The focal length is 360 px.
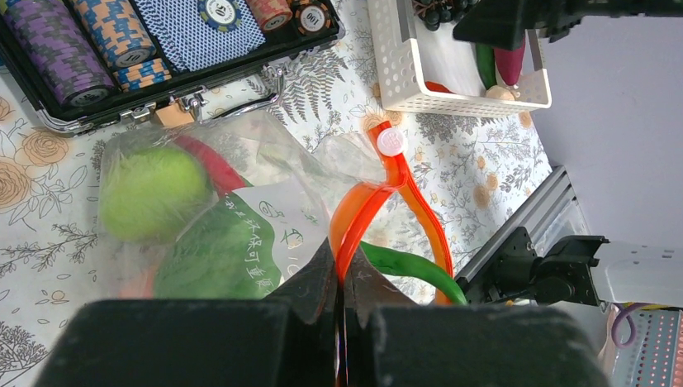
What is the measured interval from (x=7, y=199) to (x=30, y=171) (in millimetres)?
25

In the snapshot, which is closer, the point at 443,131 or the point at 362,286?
the point at 362,286

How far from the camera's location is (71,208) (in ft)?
0.918

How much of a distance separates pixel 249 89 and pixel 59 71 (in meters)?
0.162

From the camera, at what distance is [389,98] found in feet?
1.489

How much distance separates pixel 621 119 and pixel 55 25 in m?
0.774

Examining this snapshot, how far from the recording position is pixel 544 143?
2.289ft

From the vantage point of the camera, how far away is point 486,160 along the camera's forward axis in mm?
579

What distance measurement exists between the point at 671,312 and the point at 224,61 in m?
0.929

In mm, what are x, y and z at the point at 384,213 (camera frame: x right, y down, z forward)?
(54, 26, 450)

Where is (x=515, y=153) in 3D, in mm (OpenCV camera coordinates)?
(311, -71, 627)

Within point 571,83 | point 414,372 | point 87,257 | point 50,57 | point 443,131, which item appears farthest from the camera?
point 571,83

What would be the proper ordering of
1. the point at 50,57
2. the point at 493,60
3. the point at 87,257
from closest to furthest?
the point at 50,57
the point at 87,257
the point at 493,60

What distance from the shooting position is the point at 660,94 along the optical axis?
0.552 m

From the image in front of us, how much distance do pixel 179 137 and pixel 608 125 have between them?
0.699 metres

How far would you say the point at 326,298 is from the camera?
83mm

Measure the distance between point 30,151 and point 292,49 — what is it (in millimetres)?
240

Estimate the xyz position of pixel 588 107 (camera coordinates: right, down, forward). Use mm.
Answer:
(447, -155, 633)

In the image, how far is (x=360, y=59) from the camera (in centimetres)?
46.2

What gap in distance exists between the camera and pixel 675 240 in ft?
2.075

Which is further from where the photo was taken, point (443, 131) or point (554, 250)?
point (443, 131)

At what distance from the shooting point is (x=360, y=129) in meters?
0.446
